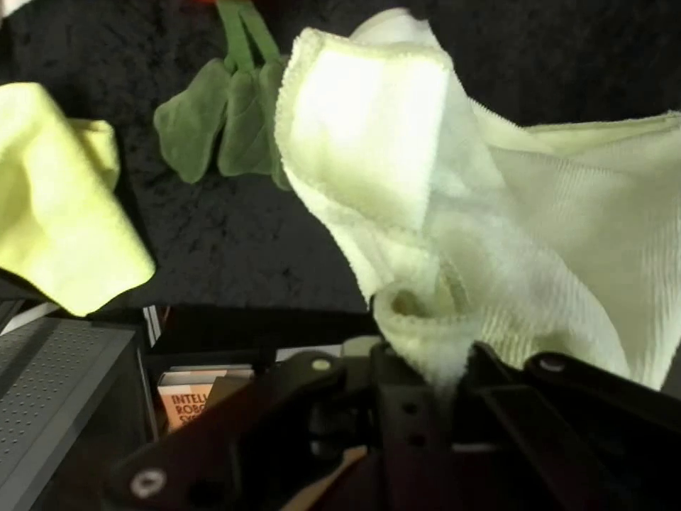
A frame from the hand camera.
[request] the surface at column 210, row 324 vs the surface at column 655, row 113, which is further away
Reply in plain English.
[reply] The surface at column 210, row 324 is further away.
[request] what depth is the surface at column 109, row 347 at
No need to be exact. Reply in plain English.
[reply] It's about 54 inches away.
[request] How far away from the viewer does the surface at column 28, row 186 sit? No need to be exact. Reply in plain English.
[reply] Close to 14 inches.
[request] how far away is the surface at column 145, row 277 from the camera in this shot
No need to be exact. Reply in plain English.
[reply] Maybe 17 inches.
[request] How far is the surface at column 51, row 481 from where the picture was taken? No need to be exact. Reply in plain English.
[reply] Close to 41 inches.
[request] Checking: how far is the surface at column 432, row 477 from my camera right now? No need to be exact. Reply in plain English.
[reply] Estimated at 3 inches.
